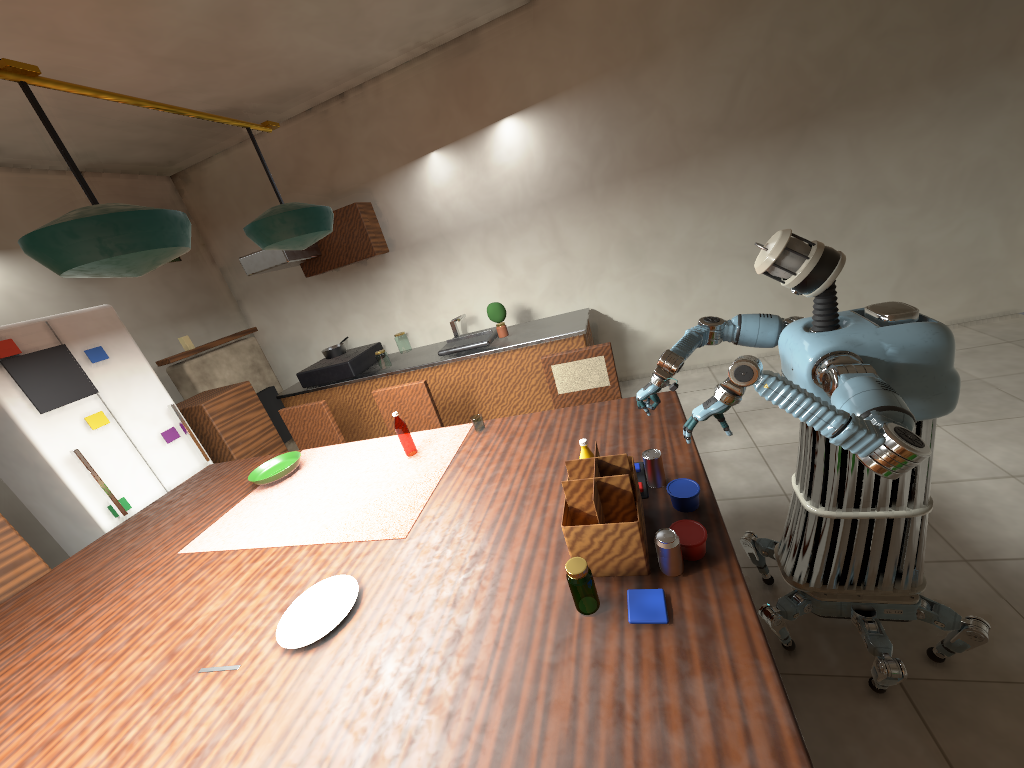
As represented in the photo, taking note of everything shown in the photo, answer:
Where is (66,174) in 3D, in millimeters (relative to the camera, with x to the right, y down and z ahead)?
(-4018, -1889, 3618)

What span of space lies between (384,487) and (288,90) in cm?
356.2

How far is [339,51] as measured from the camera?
308.2 cm

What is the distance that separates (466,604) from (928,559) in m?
2.039

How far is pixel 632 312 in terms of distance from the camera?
4.027m

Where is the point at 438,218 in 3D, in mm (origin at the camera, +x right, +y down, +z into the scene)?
(-742, -1671, 4051)

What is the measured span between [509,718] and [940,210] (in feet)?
15.232

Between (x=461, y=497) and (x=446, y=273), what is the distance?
3.035m

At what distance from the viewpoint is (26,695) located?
4.674ft

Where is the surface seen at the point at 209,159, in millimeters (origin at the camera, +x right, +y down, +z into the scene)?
(-3245, -2408, 4304)

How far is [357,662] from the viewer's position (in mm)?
1169

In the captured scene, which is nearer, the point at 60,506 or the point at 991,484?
the point at 991,484

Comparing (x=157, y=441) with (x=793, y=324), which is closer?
(x=793, y=324)

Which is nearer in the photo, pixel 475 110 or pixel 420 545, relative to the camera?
pixel 420 545

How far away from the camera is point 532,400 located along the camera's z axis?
3766 millimetres

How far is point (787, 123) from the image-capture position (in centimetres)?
318.1

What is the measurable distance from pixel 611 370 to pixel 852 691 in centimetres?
181.3

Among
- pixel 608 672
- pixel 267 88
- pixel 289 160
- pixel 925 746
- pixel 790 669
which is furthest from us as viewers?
pixel 289 160

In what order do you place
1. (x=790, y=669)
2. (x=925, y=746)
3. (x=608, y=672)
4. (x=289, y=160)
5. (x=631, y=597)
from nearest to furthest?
1. (x=608, y=672)
2. (x=631, y=597)
3. (x=925, y=746)
4. (x=790, y=669)
5. (x=289, y=160)

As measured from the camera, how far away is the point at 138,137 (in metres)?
3.437

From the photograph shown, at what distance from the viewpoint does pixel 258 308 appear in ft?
16.247

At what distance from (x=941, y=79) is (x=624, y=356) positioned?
3.017 metres

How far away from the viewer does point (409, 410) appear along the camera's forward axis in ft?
10.410
